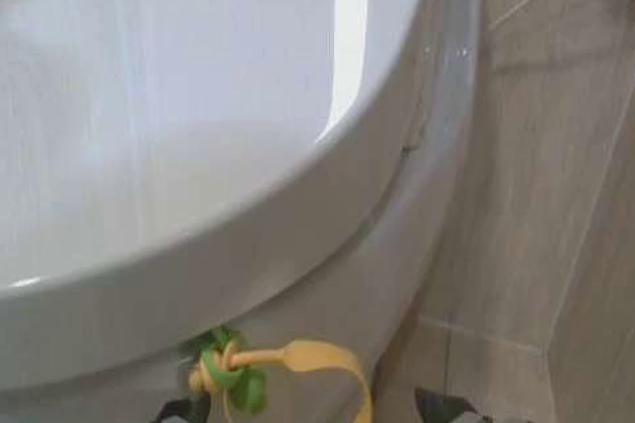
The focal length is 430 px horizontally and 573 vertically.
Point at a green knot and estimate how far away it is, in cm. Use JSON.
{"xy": [243, 383], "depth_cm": 23.8}
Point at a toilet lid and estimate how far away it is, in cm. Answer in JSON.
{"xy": [163, 129], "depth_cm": 24.2}
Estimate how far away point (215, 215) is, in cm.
20.2
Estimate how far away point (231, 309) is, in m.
0.22
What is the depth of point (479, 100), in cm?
75.0
